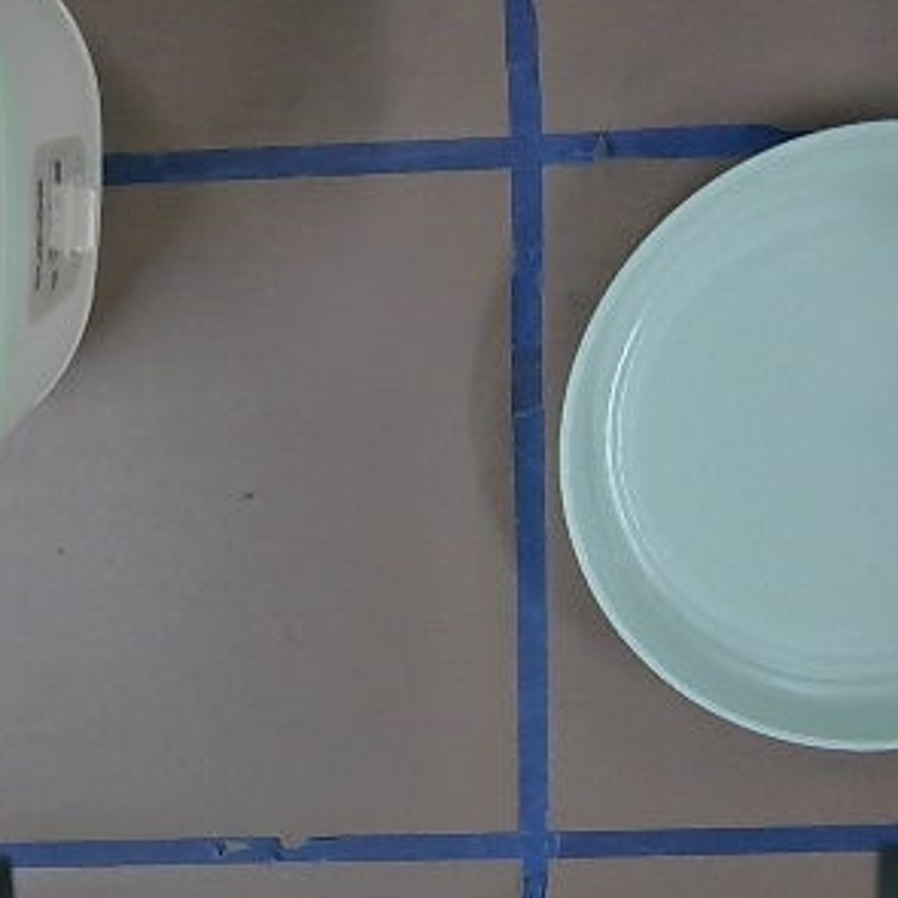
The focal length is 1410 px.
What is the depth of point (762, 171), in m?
0.42
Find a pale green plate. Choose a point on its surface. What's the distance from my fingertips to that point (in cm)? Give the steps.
Where the fingertips would meet: pixel (439, 888), depth: about 16.0 cm
Pale green plate: pixel (890, 406), depth: about 45.1 cm
Forward = object depth - fingertip depth = 45.1 - 16.0 = 29.1 cm
Right of the fingertips: about 16.4 cm
Down from the fingertips: about -4.5 cm
Straight-line distance = sqrt(forward^2 + right^2 + down^2) = sqrt(29.1^2 + 16.4^2 + (-4.5)^2) = 33.7 cm
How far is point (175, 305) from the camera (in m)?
0.46
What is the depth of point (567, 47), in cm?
43.9
